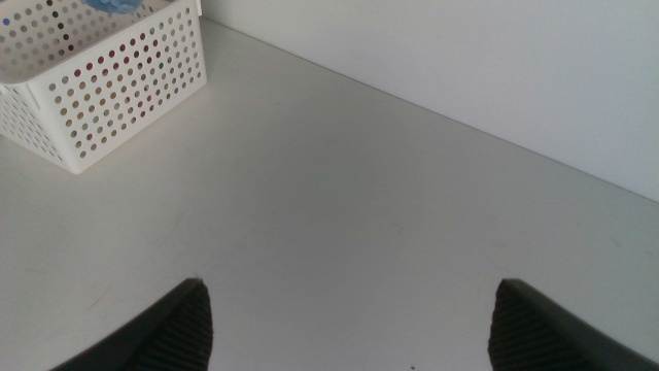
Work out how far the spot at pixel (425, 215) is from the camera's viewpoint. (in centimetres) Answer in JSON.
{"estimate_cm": 55.1}
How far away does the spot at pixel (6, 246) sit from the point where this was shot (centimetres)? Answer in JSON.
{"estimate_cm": 51.2}
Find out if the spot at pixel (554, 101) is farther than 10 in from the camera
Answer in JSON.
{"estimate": true}
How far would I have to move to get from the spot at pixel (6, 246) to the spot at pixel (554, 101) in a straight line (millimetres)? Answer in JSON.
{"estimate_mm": 652}
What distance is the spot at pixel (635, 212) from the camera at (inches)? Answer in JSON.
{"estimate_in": 21.9}
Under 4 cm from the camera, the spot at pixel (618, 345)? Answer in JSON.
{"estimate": false}
